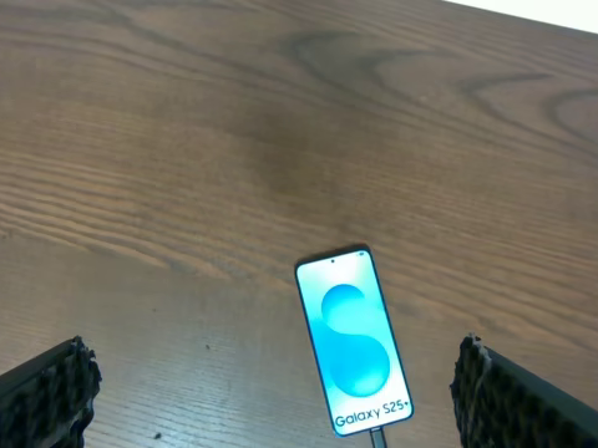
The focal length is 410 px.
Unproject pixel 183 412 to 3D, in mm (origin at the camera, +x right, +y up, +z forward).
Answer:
(-102, -167, 352)

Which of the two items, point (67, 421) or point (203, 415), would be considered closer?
point (67, 421)

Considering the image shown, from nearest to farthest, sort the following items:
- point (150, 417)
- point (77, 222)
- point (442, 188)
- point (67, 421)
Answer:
point (67, 421), point (150, 417), point (77, 222), point (442, 188)

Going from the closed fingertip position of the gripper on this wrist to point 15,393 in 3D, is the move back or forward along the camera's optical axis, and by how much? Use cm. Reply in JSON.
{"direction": "back", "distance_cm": 2.5}

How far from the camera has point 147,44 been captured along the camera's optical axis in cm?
41.4

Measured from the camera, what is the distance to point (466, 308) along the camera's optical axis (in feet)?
1.300

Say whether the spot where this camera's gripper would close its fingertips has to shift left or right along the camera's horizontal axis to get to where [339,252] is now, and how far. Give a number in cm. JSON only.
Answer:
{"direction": "right", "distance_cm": 4.4}

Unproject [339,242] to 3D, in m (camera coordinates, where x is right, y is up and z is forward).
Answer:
(0.039, -0.017, 0.396)

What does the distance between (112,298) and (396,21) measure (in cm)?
41.1

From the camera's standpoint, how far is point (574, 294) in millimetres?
410

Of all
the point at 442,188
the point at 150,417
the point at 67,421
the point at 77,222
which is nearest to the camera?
the point at 67,421

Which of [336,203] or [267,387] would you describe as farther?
[336,203]

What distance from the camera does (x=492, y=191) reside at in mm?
422

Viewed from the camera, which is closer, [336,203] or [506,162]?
[336,203]

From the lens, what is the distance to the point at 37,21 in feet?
1.334

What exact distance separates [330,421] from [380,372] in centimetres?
6.2

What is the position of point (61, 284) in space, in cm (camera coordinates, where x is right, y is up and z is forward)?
(-21.9, -5.6, 36.1)

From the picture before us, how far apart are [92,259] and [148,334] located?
0.088 meters

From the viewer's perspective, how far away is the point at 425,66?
441 millimetres

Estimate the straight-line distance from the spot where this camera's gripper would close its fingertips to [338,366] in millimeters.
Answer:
290

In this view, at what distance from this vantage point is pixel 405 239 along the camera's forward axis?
15.86 inches

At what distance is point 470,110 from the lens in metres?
0.437

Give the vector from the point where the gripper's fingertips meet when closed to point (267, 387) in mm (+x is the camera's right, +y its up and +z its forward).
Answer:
(-23, -114, 269)

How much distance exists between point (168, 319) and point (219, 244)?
0.272 ft

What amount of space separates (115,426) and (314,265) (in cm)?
22.7

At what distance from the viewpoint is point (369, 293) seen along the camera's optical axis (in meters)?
0.381

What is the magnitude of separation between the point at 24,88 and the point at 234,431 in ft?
1.282
